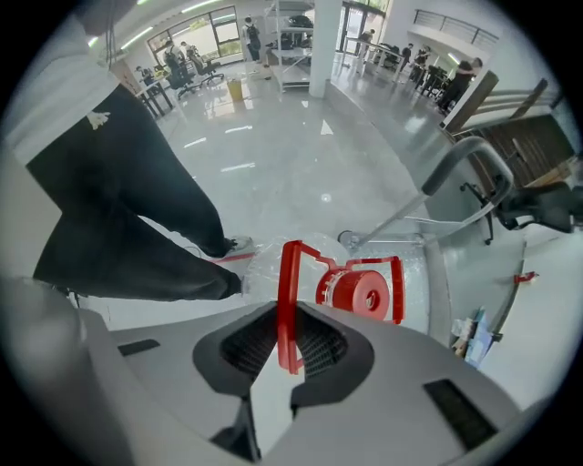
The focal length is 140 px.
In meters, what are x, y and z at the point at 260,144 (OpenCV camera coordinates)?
(-0.283, -0.871, 1.168)

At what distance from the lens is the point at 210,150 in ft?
3.802

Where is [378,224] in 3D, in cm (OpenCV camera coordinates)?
(65.8, -7.7, 91.3)

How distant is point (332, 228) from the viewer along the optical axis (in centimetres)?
91.4

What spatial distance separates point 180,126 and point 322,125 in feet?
6.488

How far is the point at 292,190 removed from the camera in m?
1.004

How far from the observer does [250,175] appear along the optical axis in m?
1.054

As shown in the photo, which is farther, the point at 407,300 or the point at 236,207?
the point at 236,207

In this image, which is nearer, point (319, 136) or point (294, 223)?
point (294, 223)

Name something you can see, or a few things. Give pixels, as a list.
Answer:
- red carrying handle (289, 296)
- red cap (362, 292)

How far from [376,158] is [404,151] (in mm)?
252

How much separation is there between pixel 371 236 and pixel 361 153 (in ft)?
3.380

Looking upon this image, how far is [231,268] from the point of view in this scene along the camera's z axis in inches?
33.88

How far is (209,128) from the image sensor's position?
127.9 cm

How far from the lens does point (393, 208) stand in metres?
0.940

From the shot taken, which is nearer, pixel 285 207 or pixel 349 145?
pixel 285 207

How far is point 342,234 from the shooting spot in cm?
72.3

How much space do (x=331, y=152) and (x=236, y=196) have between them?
92.0 centimetres
